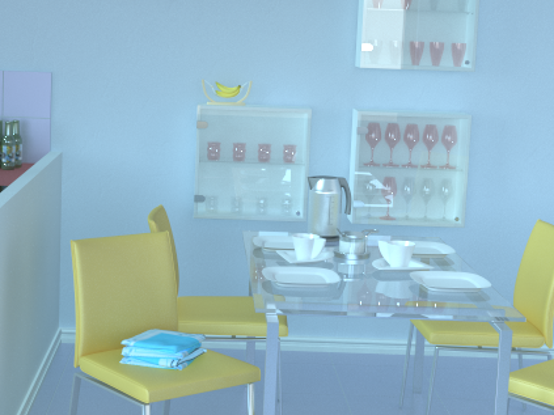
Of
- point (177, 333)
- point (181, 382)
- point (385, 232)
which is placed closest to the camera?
point (181, 382)

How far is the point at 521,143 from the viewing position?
480cm

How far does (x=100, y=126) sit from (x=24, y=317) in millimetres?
1117

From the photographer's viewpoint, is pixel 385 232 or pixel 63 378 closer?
pixel 63 378

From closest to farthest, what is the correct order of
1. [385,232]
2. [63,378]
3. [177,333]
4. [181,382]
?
[181,382], [177,333], [63,378], [385,232]

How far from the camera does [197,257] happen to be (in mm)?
4800

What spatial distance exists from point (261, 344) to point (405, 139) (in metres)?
1.05

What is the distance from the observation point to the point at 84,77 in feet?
15.3

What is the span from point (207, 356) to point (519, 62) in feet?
6.80

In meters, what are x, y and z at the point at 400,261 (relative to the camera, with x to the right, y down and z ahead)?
(0.39, 0.17, 3.69)

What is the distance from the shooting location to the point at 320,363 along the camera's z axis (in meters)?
4.71

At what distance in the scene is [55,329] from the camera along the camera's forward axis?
185 inches

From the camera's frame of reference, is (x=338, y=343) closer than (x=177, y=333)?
No

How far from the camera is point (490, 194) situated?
190 inches

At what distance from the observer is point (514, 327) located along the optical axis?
3929 mm

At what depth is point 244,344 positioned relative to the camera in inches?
191

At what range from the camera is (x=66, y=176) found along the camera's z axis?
4713mm

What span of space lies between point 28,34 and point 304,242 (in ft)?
5.32

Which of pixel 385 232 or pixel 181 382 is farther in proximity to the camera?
pixel 385 232

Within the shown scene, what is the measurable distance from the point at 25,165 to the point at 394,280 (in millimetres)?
1758

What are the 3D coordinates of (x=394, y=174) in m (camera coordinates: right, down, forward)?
(0.46, -0.13, 4.63)

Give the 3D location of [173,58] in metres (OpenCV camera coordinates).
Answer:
(-0.42, -0.60, 4.66)

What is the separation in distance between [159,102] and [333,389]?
1.34 meters
